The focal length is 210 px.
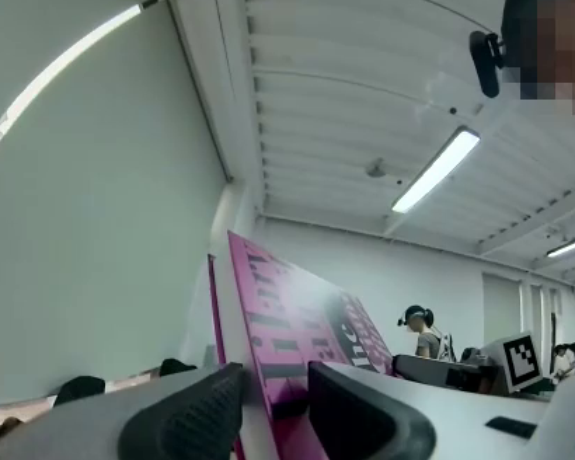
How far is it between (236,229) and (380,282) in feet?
6.74

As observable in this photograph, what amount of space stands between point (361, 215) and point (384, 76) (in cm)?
185.5

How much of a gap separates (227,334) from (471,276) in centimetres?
400.8

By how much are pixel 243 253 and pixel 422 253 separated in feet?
11.45

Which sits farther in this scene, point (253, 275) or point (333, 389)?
point (253, 275)

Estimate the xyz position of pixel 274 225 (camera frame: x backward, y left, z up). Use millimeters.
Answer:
(-3124, 195, 75)

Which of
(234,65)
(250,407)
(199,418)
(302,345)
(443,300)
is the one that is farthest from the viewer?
(443,300)

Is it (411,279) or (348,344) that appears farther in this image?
(411,279)

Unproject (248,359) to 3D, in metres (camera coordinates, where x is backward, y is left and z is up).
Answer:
(-0.089, 0.018, -0.062)

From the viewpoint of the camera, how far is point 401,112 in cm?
163.5

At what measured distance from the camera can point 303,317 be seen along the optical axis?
12.7 cm

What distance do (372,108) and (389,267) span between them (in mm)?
2076

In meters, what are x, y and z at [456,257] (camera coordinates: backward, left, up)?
(-2.875, -2.682, -0.353)

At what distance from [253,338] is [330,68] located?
1.86m

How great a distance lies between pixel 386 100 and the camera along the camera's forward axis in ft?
5.16

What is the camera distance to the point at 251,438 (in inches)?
2.77

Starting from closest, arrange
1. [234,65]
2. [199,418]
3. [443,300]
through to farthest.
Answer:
[199,418]
[234,65]
[443,300]

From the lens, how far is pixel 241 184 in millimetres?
2350

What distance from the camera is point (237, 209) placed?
2230 millimetres

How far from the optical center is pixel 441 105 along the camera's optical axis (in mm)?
1494

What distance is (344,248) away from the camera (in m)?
2.96

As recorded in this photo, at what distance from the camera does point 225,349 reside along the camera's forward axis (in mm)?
100

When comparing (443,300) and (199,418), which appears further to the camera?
(443,300)
